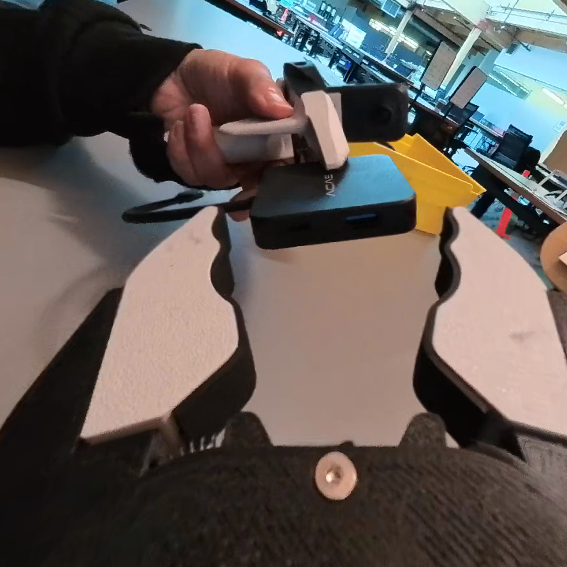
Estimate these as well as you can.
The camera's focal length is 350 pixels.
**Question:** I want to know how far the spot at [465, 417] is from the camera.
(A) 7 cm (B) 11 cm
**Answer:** A

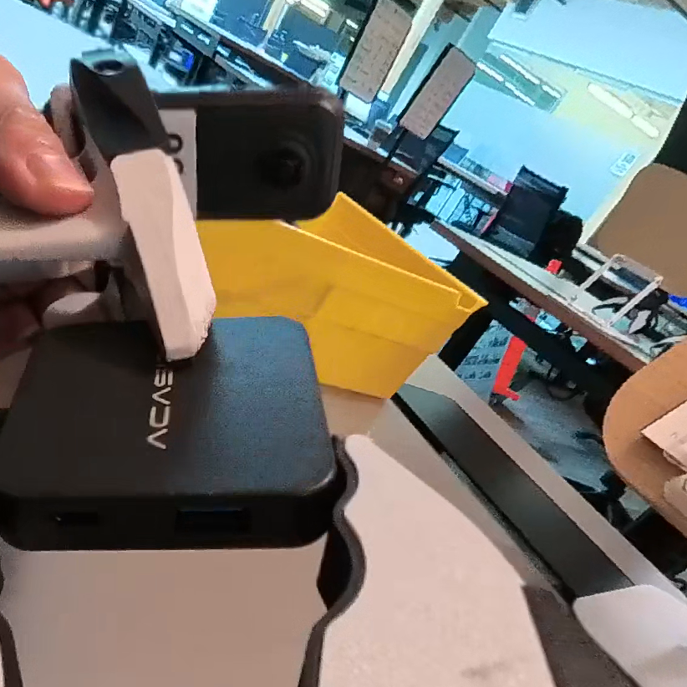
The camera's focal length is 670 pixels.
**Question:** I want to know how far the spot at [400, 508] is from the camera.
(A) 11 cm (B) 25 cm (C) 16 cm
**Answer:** A

